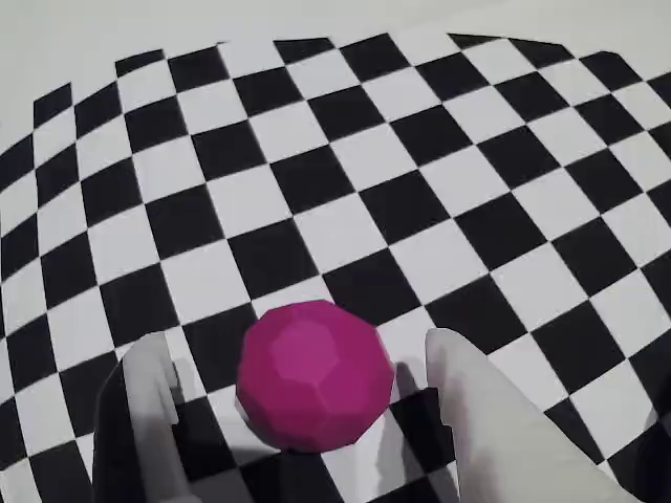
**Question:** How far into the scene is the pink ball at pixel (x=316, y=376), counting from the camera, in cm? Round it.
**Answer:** 11

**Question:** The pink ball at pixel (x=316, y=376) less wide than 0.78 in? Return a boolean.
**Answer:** False

